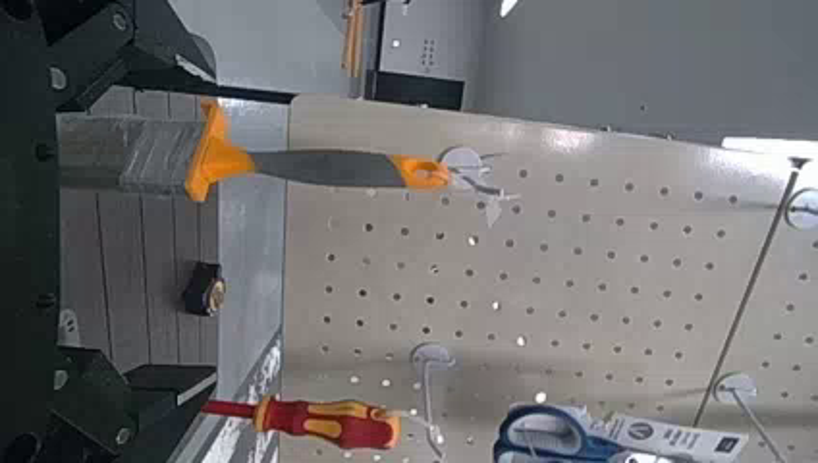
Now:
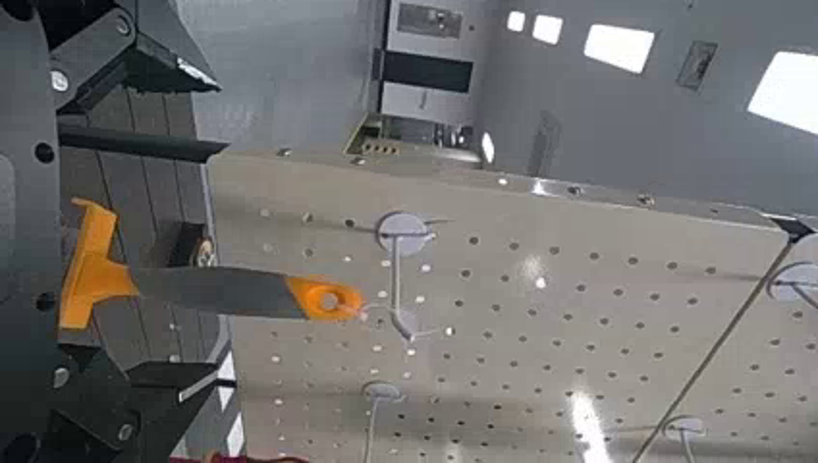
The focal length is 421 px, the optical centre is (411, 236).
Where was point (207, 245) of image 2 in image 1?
[219, 286]
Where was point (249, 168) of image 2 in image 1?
[328, 107]
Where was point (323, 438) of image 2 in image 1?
hidden
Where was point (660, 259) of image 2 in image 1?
[688, 189]
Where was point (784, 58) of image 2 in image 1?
[731, 143]
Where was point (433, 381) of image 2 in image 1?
[484, 339]
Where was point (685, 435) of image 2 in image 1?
[739, 395]
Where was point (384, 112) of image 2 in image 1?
hidden
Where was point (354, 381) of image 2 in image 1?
[404, 343]
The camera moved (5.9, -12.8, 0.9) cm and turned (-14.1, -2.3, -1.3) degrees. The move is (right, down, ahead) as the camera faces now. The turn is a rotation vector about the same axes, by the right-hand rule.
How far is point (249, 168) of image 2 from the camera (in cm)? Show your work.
In image 1: (328, 107)
Lens distortion: small
Corrected for the turn = (328, 107) rotated by (14.1, 2.3, 1.3) degrees = (341, -19)
Parallax in y = -19 - 168 = -187 px
Pixels from centre = -19 - 236 = -255 px
Depth = (focal length * move down - pixels from centre * move ahead) / parallax = (421 * (-12.8) - (-255) * 0.9) / (-187) = (-5388.8 - (-229.5)) / (-187) = -5159.3 / (-187) = 27.6 cm
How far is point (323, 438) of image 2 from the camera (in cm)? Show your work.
In image 1: hidden, so can't triangulate
Depth by eye ≈ 42.1 cm
